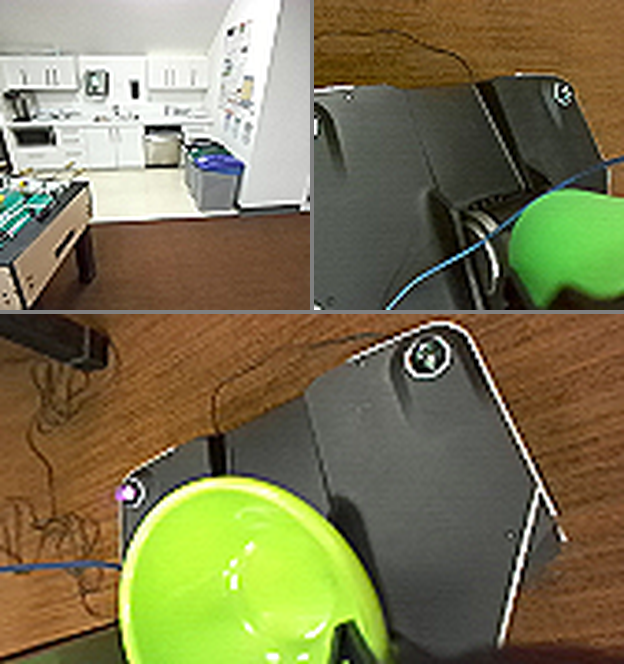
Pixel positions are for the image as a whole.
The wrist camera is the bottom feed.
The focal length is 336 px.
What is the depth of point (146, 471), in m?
0.632
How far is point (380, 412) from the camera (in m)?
0.448
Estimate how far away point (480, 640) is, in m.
0.348
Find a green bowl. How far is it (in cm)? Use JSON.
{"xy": [246, 576], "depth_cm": 17.1}
